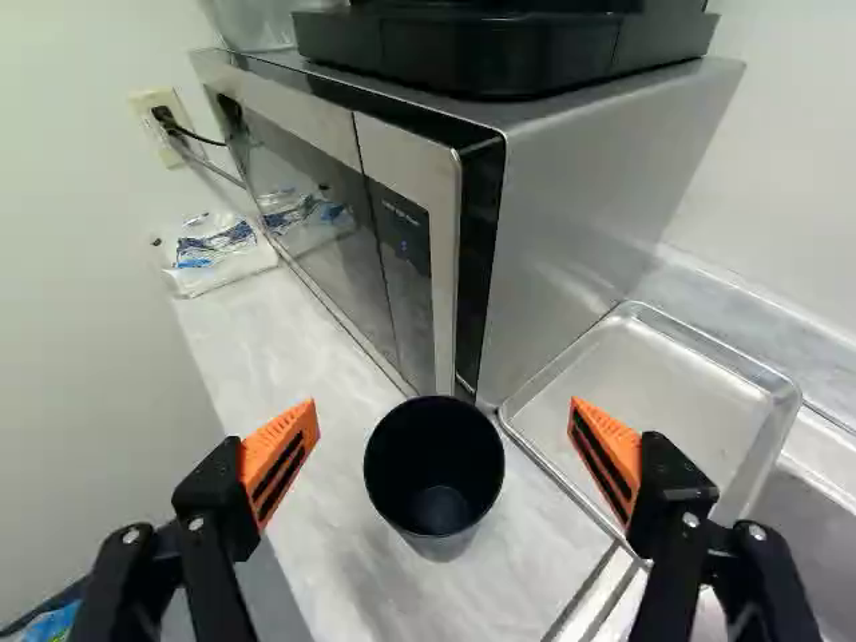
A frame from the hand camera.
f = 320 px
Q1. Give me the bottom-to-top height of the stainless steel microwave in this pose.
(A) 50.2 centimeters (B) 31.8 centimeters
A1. B

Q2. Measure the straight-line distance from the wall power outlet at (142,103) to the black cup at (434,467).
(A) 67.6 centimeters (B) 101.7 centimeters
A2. A

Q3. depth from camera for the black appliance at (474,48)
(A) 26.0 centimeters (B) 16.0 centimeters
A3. B

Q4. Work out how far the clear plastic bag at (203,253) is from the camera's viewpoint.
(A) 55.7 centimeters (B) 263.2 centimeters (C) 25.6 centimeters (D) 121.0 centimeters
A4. A

